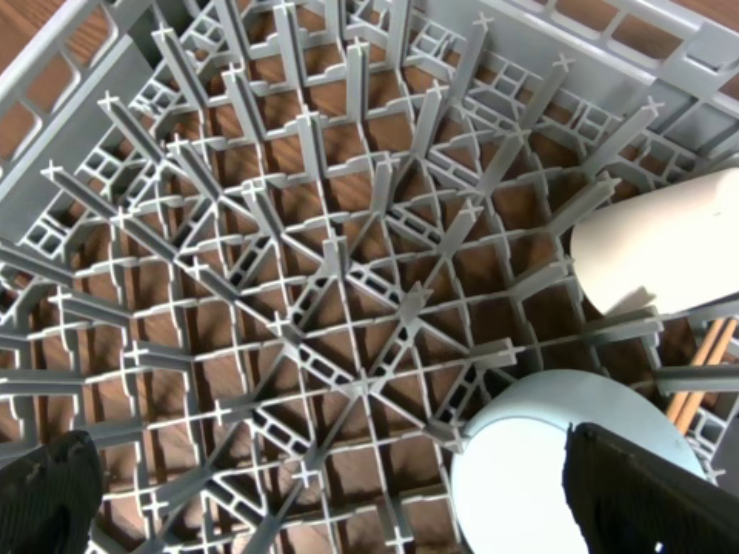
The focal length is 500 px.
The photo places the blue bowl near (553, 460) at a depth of 0.093m.
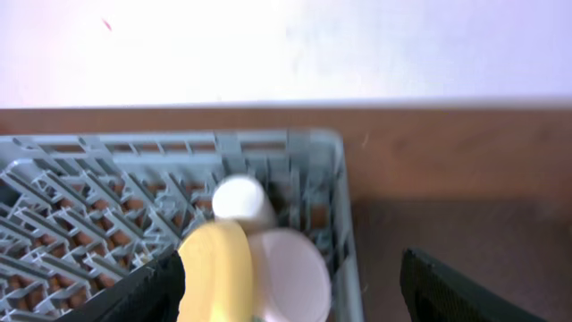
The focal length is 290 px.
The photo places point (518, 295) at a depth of 0.347m.
